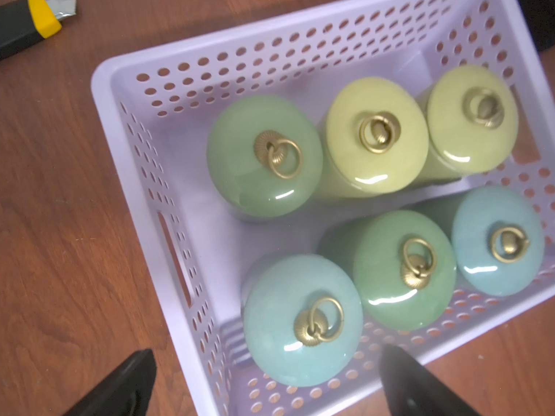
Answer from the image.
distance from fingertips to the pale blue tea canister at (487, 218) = 19 cm
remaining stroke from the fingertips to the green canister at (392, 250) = 8 cm
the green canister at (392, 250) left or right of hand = right
